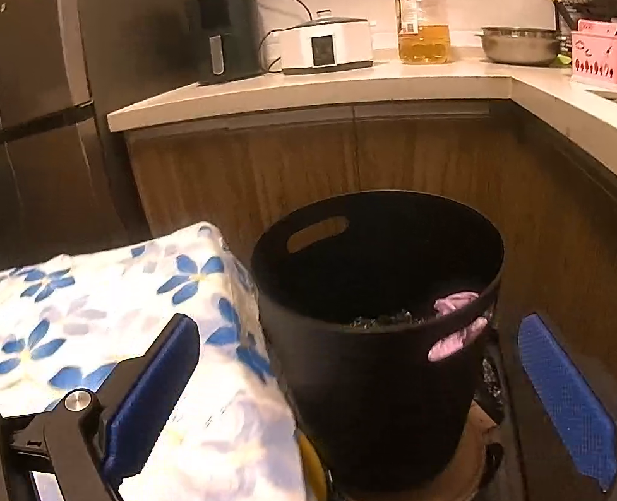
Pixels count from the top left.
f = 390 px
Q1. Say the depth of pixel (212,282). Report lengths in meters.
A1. Around 0.458 m

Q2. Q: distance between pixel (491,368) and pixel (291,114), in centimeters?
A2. Around 81.2 cm

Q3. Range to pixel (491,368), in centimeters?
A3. Around 92.2 cm

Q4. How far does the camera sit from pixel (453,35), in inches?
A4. Around 42.8 in

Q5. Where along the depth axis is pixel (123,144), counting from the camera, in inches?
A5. Around 37.5 in

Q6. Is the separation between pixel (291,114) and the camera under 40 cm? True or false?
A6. False

